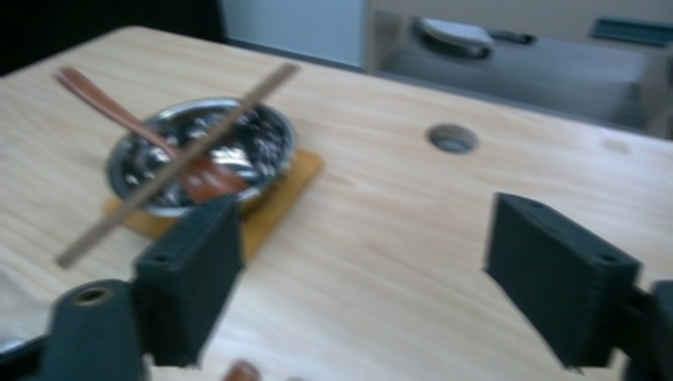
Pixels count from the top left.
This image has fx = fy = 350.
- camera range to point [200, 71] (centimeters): 44.9
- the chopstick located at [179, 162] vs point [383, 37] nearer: chopstick located at [179, 162]
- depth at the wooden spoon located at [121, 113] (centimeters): 27.0
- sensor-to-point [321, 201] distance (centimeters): 28.6
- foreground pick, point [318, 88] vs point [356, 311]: point [356, 311]
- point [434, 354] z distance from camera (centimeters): 20.0
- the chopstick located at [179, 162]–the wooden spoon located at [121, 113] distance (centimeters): 8.1
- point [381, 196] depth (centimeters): 29.0
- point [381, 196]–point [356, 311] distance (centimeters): 10.5
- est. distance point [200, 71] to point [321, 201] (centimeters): 28.3
